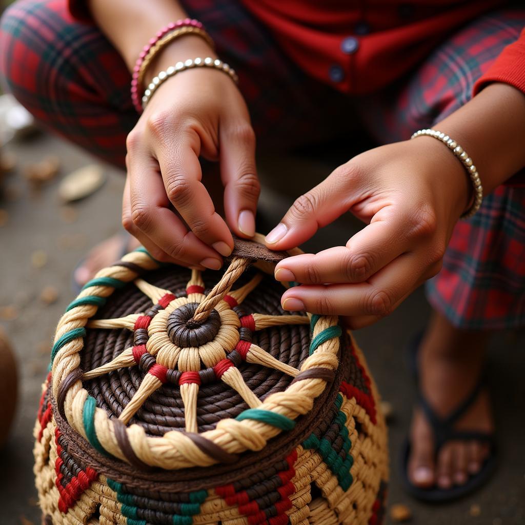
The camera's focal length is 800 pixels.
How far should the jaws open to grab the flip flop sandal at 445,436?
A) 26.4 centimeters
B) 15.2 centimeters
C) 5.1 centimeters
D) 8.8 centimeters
D
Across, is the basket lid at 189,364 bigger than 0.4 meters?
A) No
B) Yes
A
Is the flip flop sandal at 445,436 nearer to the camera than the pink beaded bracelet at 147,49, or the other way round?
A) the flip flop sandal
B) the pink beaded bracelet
B
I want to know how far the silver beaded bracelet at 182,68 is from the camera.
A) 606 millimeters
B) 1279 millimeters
A
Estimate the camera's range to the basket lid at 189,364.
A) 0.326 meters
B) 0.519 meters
B
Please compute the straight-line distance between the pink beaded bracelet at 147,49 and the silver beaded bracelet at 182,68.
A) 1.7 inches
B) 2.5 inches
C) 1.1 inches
A
